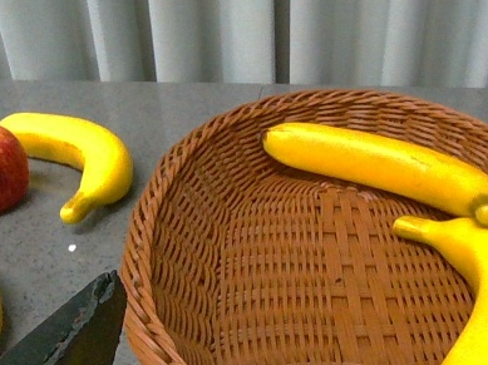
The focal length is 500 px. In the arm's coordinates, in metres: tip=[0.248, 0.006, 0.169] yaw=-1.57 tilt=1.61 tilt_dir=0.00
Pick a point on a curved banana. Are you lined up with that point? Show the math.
Curved banana: pixel (484, 353)
Going straight down, the gripper lands: below the image
Error right in the image ≈ 0.081 m
Error up in the image ≈ 0.073 m
Image right, in the arm's axes = (cos(yaw), sin(yaw)) = (cos(-1.57), sin(-1.57)) = (0.001, -1.000)
Image up, in the arm's axes = (-sin(yaw), cos(yaw)) = (1.000, 0.001)
Move = error right * image right + error up * image up = 0.081 * (0.001, -1.000) + 0.073 * (1.000, 0.001) = (0.073, -0.081) m
New position = tip + move = (0.248, 0.006) + (0.073, -0.081) = (0.321, -0.075) m
Distance to move = sqrt(0.073^2 + (-0.081)^2) = 0.109 m
Lined up (within 0.02 m)? 0.109 >= 0.02, so no
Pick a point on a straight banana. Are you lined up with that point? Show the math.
Straight banana: pixel (381, 167)
Going straight down, the gripper lands: below the image
Error right in the image ≈ 0.072 m
Error up in the image ≈ 0.247 m
Image right, in the arm's axes = (cos(yaw), sin(yaw)) = (cos(-1.57), sin(-1.57)) = (0.001, -1.000)
Image up, in the arm's axes = (-sin(yaw), cos(yaw)) = (1.000, 0.001)
Move = error right * image right + error up * image up = 0.072 * (0.001, -1.000) + 0.247 * (1.000, 0.001) = (0.247, -0.072) m
New position = tip + move = (0.248, 0.006) + (0.247, -0.072) = (0.495, -0.066) m
Distance to move = sqrt(0.247^2 + (-0.072)^2) = 0.257 m
Lined up (within 0.02 m)? 0.257 >= 0.02, so no
